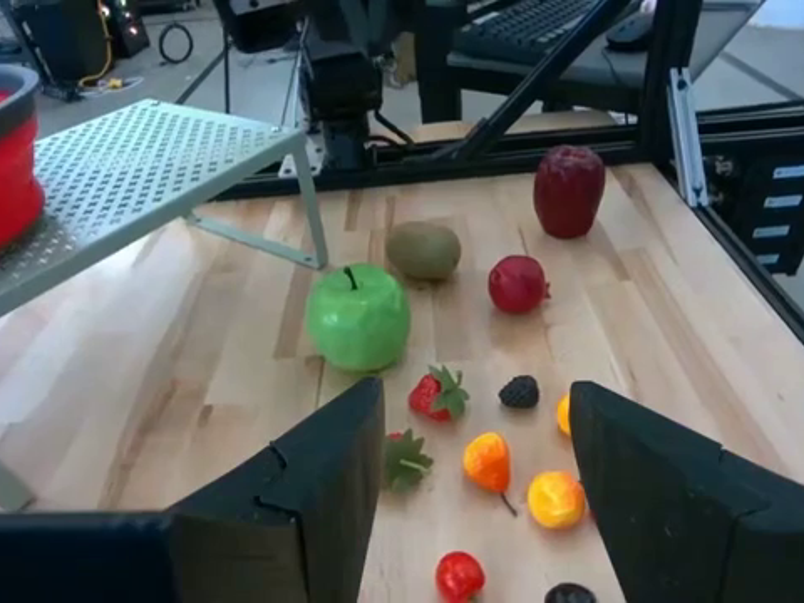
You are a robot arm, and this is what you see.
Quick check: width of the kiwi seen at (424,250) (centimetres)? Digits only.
6.7

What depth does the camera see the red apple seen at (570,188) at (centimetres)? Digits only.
49.4

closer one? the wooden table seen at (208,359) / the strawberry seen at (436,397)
strawberry

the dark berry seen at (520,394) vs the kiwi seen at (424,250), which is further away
kiwi

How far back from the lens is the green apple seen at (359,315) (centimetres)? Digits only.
37.6

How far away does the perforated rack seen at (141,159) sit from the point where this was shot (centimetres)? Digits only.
41.7

